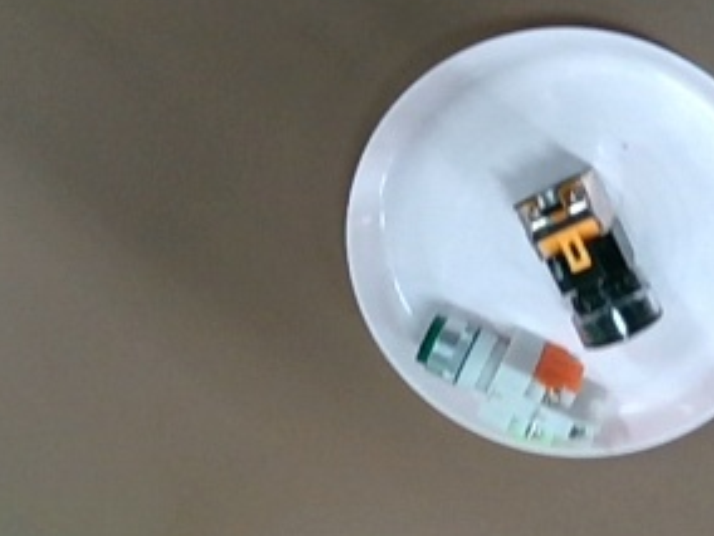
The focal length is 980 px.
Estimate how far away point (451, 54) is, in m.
0.393
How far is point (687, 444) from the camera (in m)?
0.431
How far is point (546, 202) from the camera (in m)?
0.375
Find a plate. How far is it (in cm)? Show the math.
Pixel: (534, 106)
Edges: (574, 28), (574, 456)
Span in pixels = 456 - 28 = 428 px
Actual span ≈ 18.1 cm
Distance = focal length × actual span / span in pixels = 980 × 18.1 / 428 = 41.4 cm
